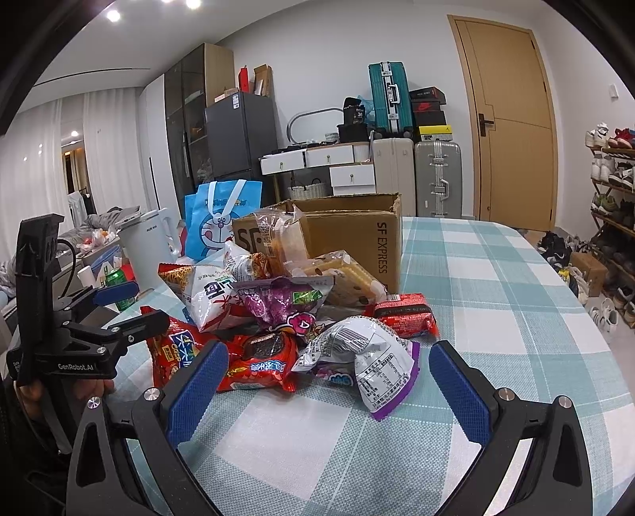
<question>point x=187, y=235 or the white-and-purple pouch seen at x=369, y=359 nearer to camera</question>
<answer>white-and-purple pouch seen at x=369, y=359</answer>
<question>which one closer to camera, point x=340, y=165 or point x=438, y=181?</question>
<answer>point x=438, y=181</answer>
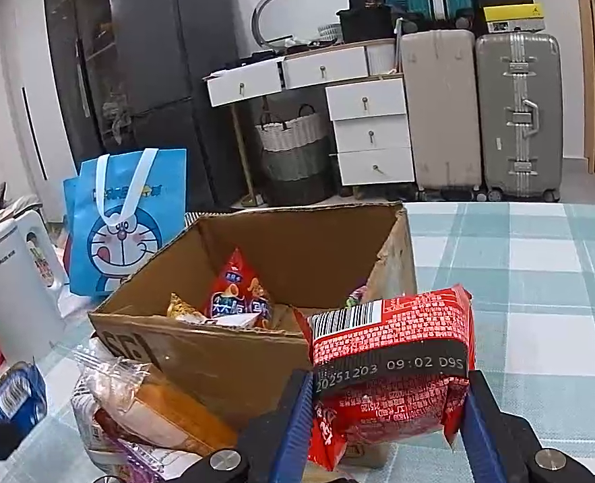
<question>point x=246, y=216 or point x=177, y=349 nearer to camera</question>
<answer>point x=177, y=349</answer>
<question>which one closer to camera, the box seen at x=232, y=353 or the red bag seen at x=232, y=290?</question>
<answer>box</answer>
